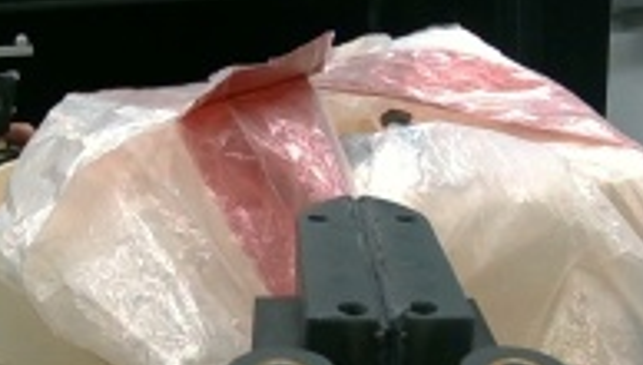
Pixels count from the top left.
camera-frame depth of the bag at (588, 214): 0.15 metres.
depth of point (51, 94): 1.27 metres.
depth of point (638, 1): 1.63 metres.
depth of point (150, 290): 0.14 metres.
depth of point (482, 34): 1.65 metres.
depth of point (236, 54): 1.42 metres.
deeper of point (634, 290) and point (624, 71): Point (624, 71).
